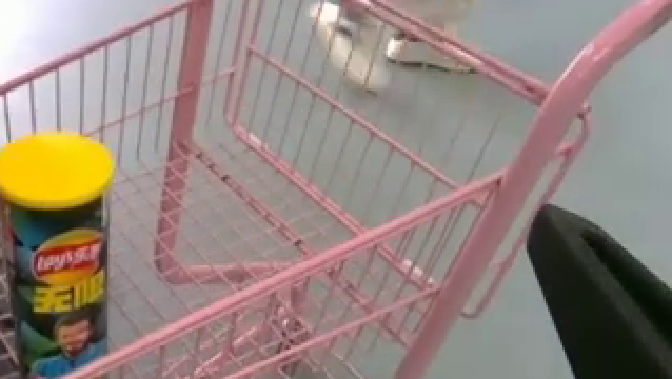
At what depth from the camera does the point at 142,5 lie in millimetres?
2106

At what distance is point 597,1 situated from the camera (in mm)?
2514

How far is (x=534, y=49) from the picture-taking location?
2269mm

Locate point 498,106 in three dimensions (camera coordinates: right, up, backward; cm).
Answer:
(41.0, 21.2, -196.1)

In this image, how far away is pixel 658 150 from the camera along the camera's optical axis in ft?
6.254

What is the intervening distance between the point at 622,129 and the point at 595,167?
0.646 ft

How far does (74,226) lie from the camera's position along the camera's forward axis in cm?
36.1

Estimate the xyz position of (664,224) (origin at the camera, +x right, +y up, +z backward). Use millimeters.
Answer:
(717, -85, -1706)

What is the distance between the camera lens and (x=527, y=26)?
2.357 meters

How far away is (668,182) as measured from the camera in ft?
5.969

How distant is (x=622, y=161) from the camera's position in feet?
6.100

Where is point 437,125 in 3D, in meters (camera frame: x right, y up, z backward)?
(0.249, 0.161, -1.903)

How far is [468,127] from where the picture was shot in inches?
74.06
